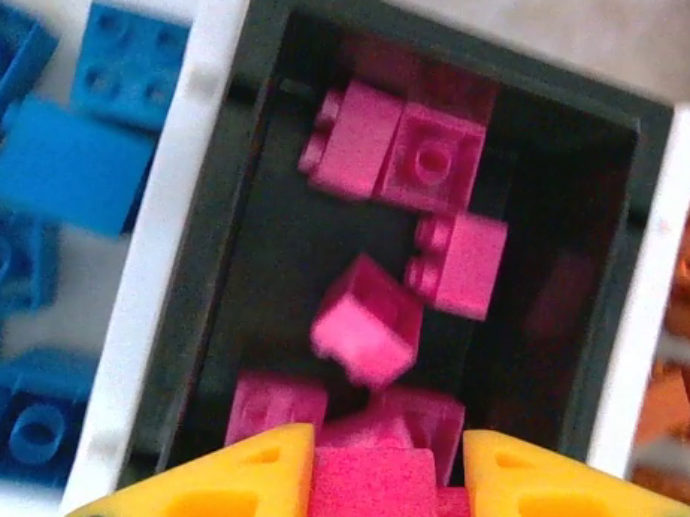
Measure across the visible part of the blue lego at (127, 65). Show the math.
Real span ≈ 3.1 cm
Edge pixels: (114, 119), (141, 15)
Span in the image = √((141 - 114)² + (119 - 15)²) = 107 px
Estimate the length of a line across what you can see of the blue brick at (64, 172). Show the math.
Real span ≈ 3.1 cm
Edge pixels: (50, 216), (84, 117)
Span in the image = √((84 - 50)² + (216 - 117)²) = 105 px
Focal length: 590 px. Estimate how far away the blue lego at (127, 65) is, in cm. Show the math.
Distance from the camera = focal length · real span / span in the image = 590 · 3.1 / 107 = 17.1 cm
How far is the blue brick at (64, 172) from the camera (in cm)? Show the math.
Distance from the camera = focal length · real span / span in the image = 590 · 3.1 / 105 = 17.4 cm
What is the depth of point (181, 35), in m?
0.170
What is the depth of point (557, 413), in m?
0.170
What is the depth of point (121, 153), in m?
0.177
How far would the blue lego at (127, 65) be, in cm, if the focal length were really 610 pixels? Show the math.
Distance from the camera = focal length · real span / span in the image = 610 · 3.1 / 107 = 17.7 cm
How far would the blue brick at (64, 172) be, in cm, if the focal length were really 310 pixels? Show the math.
Distance from the camera = focal length · real span / span in the image = 310 · 3.1 / 105 = 9.2 cm
